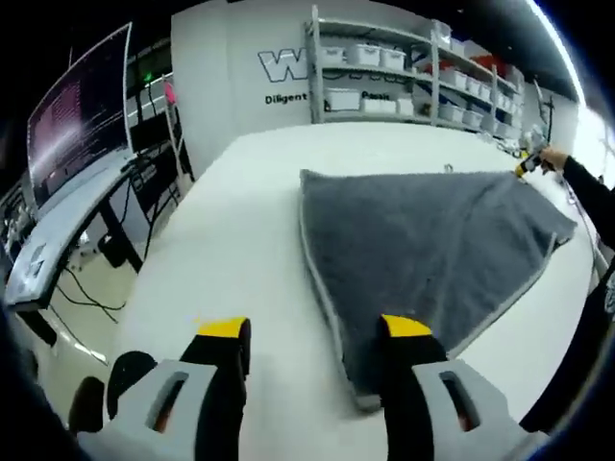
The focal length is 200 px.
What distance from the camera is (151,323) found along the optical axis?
139 millimetres

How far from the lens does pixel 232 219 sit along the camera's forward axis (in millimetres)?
274

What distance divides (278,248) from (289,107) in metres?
2.61

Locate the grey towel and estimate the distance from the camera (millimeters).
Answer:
(423, 250), 194 millimeters

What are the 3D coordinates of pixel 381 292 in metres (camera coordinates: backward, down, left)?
(-0.160, 0.053, -0.060)

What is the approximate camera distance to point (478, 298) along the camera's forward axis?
5.24 inches

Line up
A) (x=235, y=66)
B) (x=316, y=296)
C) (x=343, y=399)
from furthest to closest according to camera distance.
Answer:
1. (x=235, y=66)
2. (x=316, y=296)
3. (x=343, y=399)

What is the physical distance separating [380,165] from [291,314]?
0.36 m

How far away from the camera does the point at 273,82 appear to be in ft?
6.67

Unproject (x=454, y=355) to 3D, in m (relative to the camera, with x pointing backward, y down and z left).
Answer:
(-0.101, 0.094, -0.107)

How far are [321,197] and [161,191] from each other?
7.514 ft

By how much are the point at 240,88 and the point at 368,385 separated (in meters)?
2.80

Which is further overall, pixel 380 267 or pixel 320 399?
pixel 380 267

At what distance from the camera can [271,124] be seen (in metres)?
2.36

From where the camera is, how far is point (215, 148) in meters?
2.25

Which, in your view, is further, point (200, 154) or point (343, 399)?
point (200, 154)

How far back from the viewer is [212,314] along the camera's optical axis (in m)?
0.15

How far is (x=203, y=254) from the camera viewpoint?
219 mm

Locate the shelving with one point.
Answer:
(413, 67)
